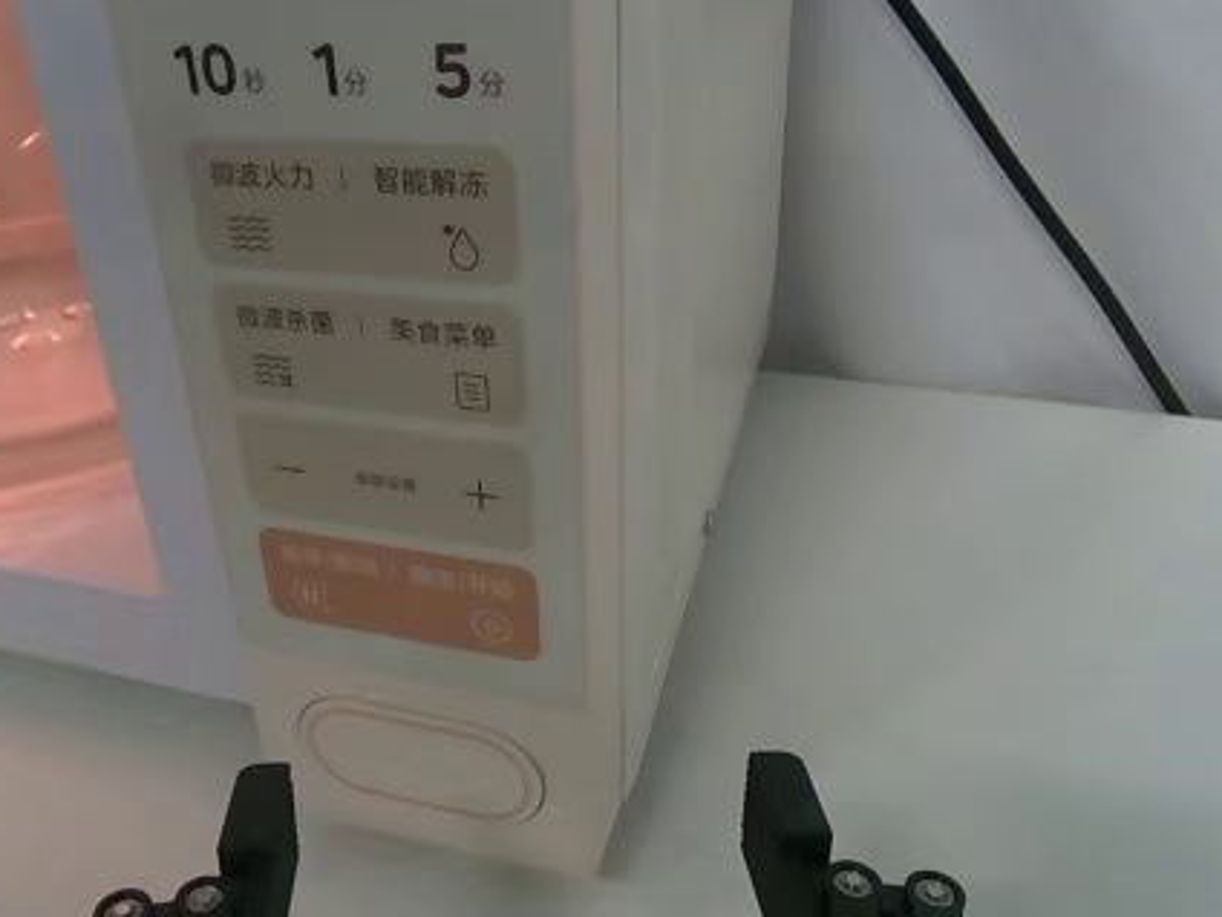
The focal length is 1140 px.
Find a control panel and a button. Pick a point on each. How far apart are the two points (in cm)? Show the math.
Control panel: at (384, 295), depth ≈ 19.3 cm
Button: at (419, 765), depth ≈ 25.1 cm
Difference across the image ≈ 9.7 cm
Depth difference = 25.1 − 19.3 = 5.8 cm
Straight-line distance = √(difference across the image² + depth difference²) = √(9.7² + 5.8²) = 11.3 cm
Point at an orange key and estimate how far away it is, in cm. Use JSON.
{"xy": [402, 592], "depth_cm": 22.6}
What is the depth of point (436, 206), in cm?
18.2
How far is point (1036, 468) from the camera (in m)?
0.413
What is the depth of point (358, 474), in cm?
21.5
